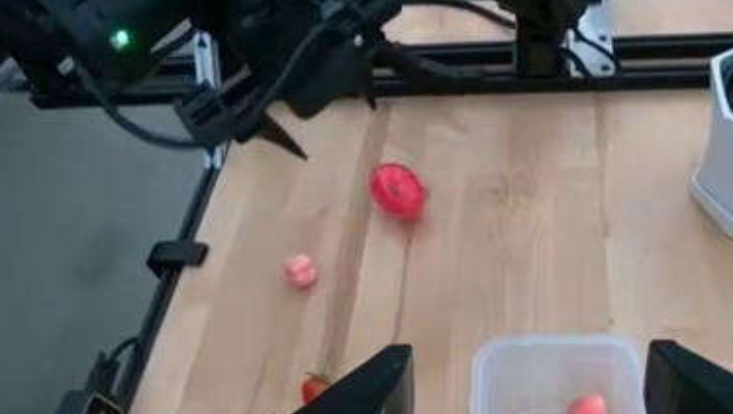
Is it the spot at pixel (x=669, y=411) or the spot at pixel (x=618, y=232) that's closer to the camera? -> the spot at pixel (x=669, y=411)
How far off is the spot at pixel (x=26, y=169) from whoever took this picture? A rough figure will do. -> 218 cm
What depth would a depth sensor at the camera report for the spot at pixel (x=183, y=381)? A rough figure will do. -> 58 cm
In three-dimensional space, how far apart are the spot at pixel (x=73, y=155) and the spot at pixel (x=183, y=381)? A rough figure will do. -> 179 cm
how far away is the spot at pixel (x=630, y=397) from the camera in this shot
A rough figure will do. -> 47 cm
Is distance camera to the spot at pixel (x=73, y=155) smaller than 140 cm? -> nope
